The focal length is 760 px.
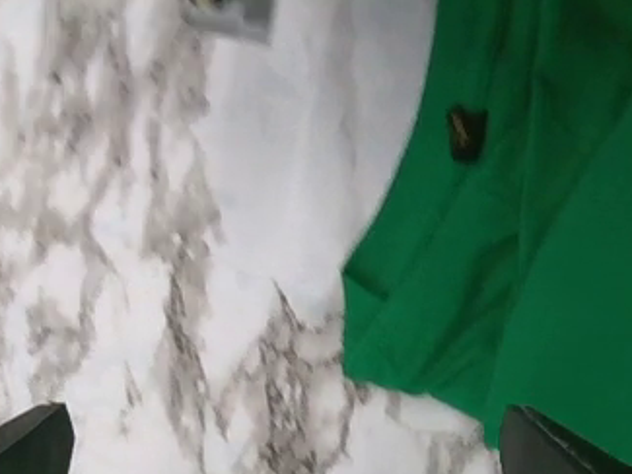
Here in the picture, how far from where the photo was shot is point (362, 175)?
0.30m

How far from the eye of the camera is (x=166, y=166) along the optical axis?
34.0 centimetres

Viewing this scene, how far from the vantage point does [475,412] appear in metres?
0.27

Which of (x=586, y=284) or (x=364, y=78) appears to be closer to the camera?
(x=586, y=284)

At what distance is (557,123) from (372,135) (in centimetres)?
7.1

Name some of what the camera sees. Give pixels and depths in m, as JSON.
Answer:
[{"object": "small black label", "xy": [463, 135], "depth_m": 0.269}]

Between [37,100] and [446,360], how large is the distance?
0.23m

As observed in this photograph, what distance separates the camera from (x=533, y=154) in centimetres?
25.6

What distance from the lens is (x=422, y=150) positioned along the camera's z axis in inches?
11.06

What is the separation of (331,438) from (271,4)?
180 millimetres

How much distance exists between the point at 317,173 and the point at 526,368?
12.3 centimetres

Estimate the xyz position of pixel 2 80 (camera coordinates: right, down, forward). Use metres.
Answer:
(-0.154, -0.076, 0.385)

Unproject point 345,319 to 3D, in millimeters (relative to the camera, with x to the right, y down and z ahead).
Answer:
(11, 32, 295)

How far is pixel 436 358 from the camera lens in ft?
0.89

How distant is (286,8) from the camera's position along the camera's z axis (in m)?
0.31

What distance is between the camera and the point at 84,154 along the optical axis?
36.2cm

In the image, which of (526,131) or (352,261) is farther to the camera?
(352,261)
